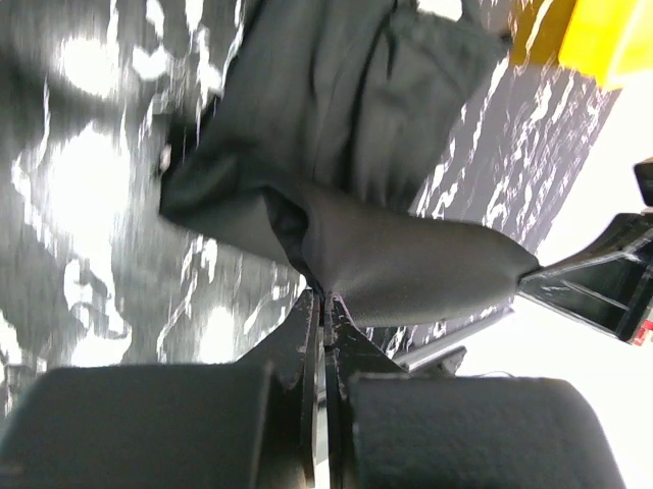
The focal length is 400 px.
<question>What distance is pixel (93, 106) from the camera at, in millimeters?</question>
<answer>Roughly 185 mm from the viewpoint.</answer>
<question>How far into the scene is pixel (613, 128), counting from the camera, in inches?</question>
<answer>26.4 in, roughly.</answer>
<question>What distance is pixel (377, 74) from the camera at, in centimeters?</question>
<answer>I'd say 28.5 cm.</answer>
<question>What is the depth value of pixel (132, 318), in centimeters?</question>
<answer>25.2 cm, roughly.</answer>
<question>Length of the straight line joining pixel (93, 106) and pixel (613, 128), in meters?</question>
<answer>0.783 m or so.</answer>
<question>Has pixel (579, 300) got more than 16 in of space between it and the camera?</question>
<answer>No</answer>
